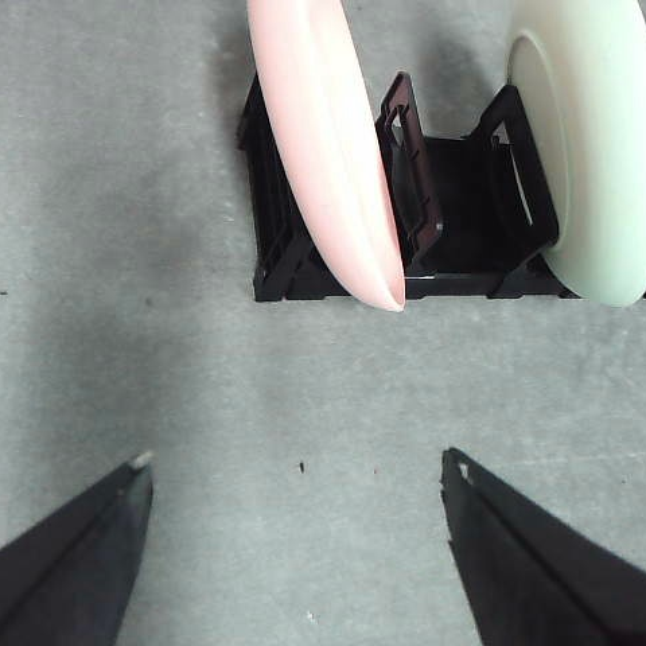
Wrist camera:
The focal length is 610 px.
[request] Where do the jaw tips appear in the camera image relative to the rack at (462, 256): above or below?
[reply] below
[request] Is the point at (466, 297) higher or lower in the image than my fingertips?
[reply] higher
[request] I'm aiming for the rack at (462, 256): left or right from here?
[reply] right
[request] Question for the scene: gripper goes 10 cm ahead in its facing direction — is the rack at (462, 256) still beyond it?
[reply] yes
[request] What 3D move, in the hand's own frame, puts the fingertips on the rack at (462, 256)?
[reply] 10.4 cm right / 2.6 cm down / 27.8 cm forward
